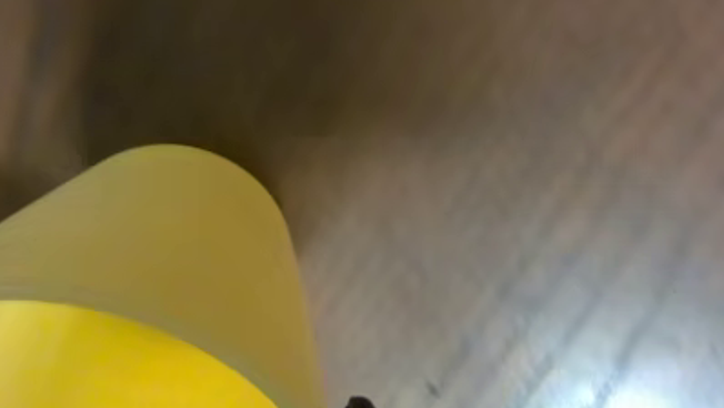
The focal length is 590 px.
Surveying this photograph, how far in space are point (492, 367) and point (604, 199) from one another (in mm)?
49

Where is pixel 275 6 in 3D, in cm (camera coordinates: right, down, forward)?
(-2.0, -4.6, 13.8)

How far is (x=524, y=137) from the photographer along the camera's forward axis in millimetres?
138

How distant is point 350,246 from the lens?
0.148 meters

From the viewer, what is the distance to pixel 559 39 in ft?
0.436

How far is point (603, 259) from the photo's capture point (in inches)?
5.56

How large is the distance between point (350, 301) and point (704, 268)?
0.271 ft

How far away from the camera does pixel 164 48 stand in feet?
0.471

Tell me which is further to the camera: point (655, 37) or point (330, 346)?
point (330, 346)

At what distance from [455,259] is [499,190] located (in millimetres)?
20

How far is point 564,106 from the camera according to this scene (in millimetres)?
135

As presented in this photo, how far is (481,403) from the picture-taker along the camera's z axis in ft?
0.499

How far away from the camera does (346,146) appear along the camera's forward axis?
143 millimetres

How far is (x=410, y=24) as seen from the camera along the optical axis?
13.6 centimetres

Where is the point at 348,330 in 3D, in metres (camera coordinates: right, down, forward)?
(-0.004, 0.033, 0.152)

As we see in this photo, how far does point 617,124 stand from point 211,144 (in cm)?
9.5

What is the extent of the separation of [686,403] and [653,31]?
8.8 centimetres

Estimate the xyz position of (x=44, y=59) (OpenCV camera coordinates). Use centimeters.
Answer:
(-8.2, -3.7, 14.8)

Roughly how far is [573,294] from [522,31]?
6.2 centimetres
